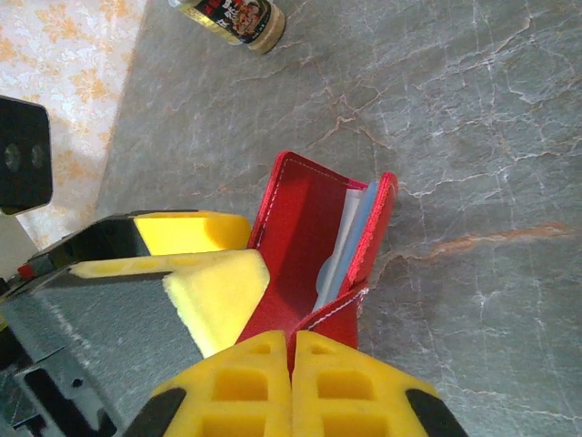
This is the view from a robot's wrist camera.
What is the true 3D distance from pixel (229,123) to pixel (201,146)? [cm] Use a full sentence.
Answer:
Pixel (201,146) lies at a distance from pixel (229,123) of about 4 centimetres.
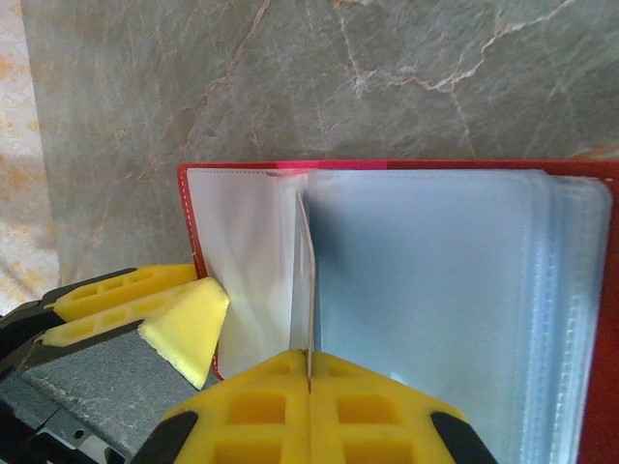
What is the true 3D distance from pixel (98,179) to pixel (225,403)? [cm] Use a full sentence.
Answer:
Pixel (225,403) lies at a distance from pixel (98,179) of about 28 centimetres.
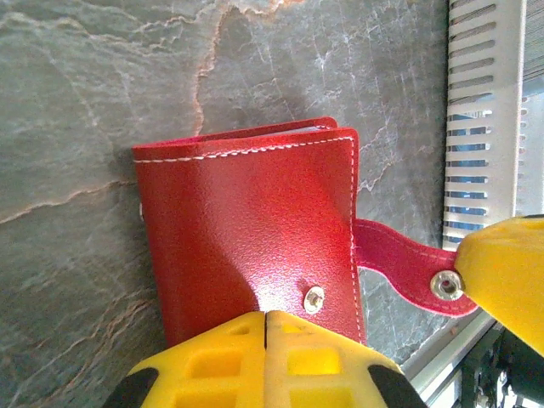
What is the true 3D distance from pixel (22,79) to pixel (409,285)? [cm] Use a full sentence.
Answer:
Pixel (409,285) lies at a distance from pixel (22,79) of about 12 centimetres.
